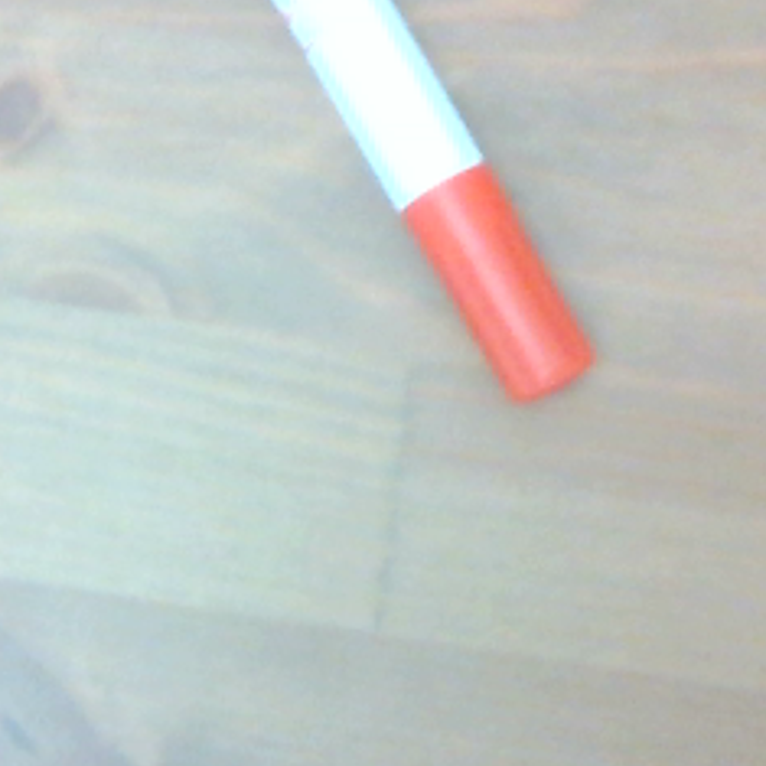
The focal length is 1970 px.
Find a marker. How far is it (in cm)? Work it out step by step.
Location: (366, 66)
Opposite edges: (323, 86), (410, 34)
Apparent size = sqrt((410 - 323)^2 + (86 - 34)^2) = 101 px
Actual size: about 1.5 cm
Depth = focal length * actual size / apparent size = 1970 * 1.5 / 101 = 29.3 cm
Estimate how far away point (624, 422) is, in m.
0.31
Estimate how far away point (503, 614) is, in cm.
31.3
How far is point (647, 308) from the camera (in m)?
0.32
